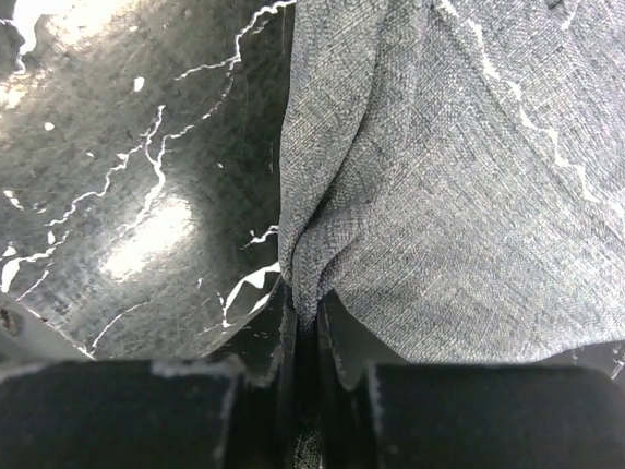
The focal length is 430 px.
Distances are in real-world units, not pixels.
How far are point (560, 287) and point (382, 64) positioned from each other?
11.7 cm

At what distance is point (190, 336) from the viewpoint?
16.1 centimetres

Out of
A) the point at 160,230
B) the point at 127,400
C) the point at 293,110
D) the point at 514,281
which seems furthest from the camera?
the point at 514,281

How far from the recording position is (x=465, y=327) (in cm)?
16.9

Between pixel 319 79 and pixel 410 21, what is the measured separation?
0.105 feet

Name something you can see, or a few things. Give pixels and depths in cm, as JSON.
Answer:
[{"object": "napkin", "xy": [449, 183], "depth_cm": 14.7}]

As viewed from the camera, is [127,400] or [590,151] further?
[590,151]

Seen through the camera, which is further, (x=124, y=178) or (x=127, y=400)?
(x=124, y=178)

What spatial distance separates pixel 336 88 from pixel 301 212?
1.45 inches

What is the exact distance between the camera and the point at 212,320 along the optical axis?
0.160 meters

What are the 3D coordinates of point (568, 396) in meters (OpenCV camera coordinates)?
(0.020, 0.012, 0.033)

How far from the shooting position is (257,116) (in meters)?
0.138

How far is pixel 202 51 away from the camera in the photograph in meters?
0.128

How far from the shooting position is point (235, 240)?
151 mm

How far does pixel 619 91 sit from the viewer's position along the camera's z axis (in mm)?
147

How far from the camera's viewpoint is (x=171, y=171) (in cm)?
13.9

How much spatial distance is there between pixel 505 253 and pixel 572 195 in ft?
0.104

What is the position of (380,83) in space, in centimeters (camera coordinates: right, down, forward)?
(2.0, -4.5, 12.6)
